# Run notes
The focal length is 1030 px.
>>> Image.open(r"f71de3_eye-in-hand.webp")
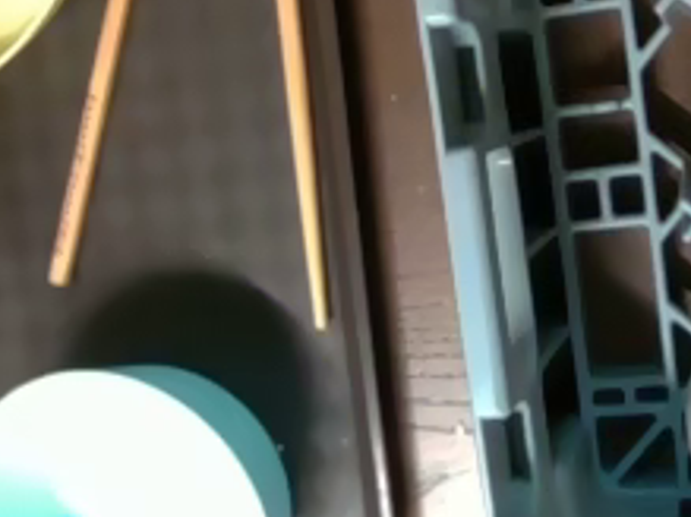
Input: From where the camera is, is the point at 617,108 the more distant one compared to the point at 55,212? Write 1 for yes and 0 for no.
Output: 0
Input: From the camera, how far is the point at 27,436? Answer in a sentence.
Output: The point at 27,436 has a depth from the camera of 36.7 centimetres.
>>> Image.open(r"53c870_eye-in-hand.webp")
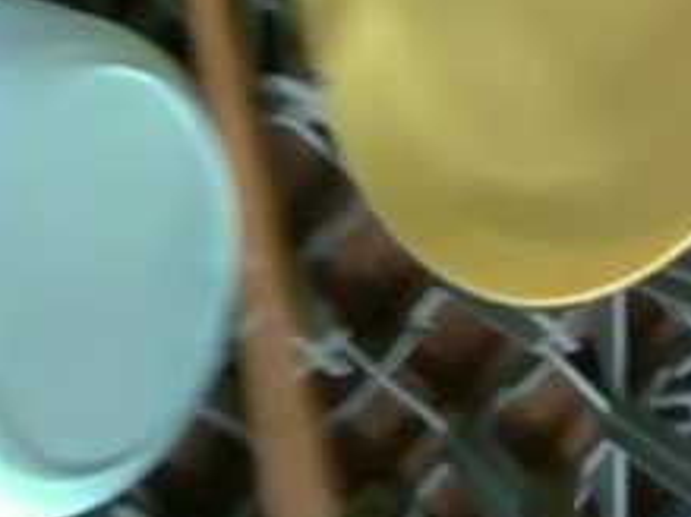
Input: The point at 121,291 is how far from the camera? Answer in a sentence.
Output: The z-distance from the camera to the point at 121,291 is 21.1 centimetres.
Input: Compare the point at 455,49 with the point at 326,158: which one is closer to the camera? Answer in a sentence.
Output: Weighing the point at 455,49 against the point at 326,158 for camera distance, the nearer is the point at 455,49.
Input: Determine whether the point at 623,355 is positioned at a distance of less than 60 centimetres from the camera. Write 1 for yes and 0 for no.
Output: 1
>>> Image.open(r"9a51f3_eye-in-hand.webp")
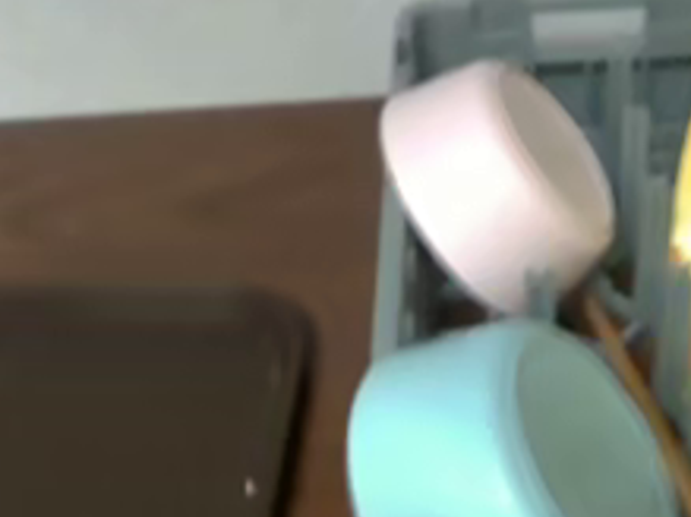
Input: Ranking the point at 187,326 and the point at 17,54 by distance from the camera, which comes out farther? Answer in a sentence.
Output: For the point at 187,326 versus the point at 17,54, the deeper object is the point at 17,54.
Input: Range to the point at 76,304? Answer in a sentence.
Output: Seen from the camera, the point at 76,304 lies at a depth of 52.7 centimetres.
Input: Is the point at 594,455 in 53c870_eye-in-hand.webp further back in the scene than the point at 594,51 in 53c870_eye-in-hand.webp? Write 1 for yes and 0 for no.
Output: 1
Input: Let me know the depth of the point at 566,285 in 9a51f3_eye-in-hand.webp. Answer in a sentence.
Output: The range from the camera to the point at 566,285 in 9a51f3_eye-in-hand.webp is 42.7 centimetres.
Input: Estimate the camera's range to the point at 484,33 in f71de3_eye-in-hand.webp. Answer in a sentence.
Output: Relative to the camera, the point at 484,33 in f71de3_eye-in-hand.webp sits at a depth of 25.6 centimetres.
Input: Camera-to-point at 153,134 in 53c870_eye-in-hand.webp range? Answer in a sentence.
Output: From the lens, the point at 153,134 in 53c870_eye-in-hand.webp is about 21.5 centimetres away.
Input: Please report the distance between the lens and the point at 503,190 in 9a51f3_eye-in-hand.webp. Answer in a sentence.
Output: The point at 503,190 in 9a51f3_eye-in-hand.webp lies at roughly 39.8 centimetres from the camera.
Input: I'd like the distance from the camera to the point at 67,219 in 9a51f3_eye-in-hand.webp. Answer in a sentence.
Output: The camera sees the point at 67,219 in 9a51f3_eye-in-hand.webp at a depth of 59.2 centimetres.
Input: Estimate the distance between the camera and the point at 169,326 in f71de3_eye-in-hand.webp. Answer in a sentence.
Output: The point at 169,326 in f71de3_eye-in-hand.webp appears at a camera distance of 38.3 centimetres.
